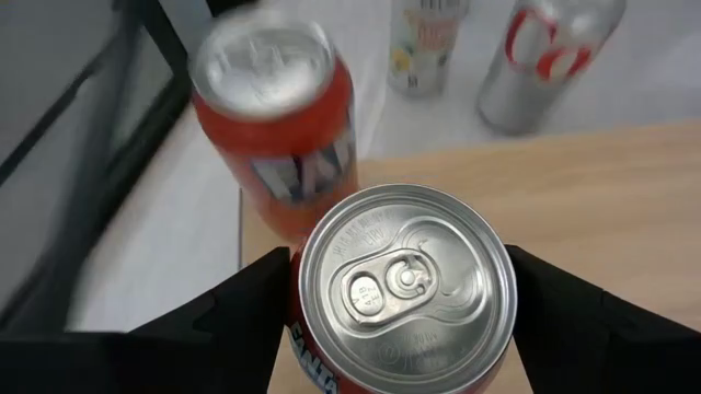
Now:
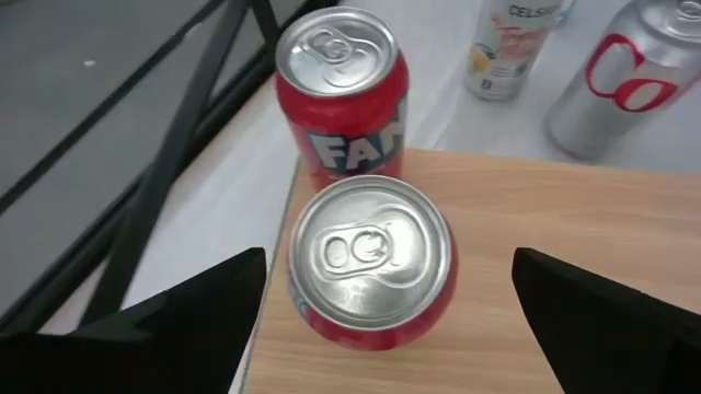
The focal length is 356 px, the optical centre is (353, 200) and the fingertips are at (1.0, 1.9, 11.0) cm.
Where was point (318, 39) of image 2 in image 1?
[240, 54]
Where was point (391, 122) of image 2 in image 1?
[344, 130]
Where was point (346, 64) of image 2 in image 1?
[279, 76]
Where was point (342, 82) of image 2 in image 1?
[279, 97]
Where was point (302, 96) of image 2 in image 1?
[235, 121]
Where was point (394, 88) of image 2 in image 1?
[340, 93]
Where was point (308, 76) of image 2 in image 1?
[238, 96]
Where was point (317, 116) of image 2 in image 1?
[257, 140]
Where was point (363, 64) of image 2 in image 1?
[297, 73]
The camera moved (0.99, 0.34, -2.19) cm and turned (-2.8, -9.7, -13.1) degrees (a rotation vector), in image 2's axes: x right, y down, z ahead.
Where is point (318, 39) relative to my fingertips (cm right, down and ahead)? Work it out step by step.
Match in image 1: (240, 54)
Lens distortion: small
Without the rotation = (240, 54) rotated by (2.8, 9.7, 13.1) degrees = (338, 23)
Shift in x = 338 − 318 = 20 px
Pixels from centre = 338 − 353 = -15 px
Depth = (focal length × move right − pixels from centre × move ahead) / shift = (356 × 0.99 − (-15) × (-2.19)) / 20 = (352.44 − 32.85) / 20 = 319.59 / 20 = 16.0 cm
Right of the camera = (x − centre x) × depth / focal length = (318 − 353) × 16.0 / 356 = -1.6 cm
Down from the camera = (y − centre y) × depth / focal length = (39 − 200) × 16.0 / 356 = -7.2 cm
From the fingertips = (right, down, depth) − fingertips = (-1.6, -7.2, 16.0) − (1.0, 1.9, 11.0) = (-2.6, -9.1, 5.0) cm
Between the fingers? no
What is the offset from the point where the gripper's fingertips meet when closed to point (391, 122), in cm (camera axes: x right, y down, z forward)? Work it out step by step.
Match in image 1: (344, 130)
Lens distortion: small
Without the rotation = (344, 130) rotated by (2.8, 9.7, 13.1) degrees = (423, 117)
Shift in x = 423 − 391 = 32 px
Pixels from centre = 423 − 353 = 70 px
Depth = (focal length × move right − pixels from centre × move ahead) / shift = (356 × 0.99 − 70 × (-2.19)) / 32 = (352.44 − (-153.3)) / 32 = 505.74 / 32 = 15.8 cm
Right of the camera = (x − centre x) × depth / focal length = (391 − 353) × 15.8 / 356 = 1.7 cm
Down from the camera = (y − centre y) × depth / focal length = (122 − 200) × 15.8 / 356 = -3.5 cm
From the fingertips = (right, down, depth) − fingertips = (1.7, -3.5, 15.8) − (1.0, 1.9, 11.0) = (0.7, -5.4, 4.8) cm
Between the fingers? no
